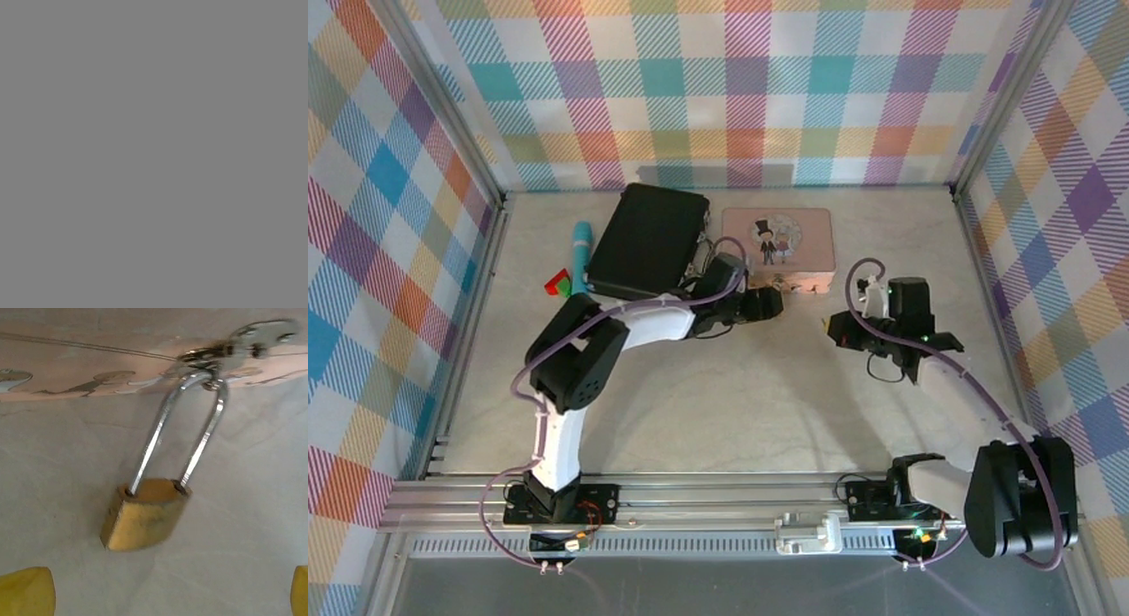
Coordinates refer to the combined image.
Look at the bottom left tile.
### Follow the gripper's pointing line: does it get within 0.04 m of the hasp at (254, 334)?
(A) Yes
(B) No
B

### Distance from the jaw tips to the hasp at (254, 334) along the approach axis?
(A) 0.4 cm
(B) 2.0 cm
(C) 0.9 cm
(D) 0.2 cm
B

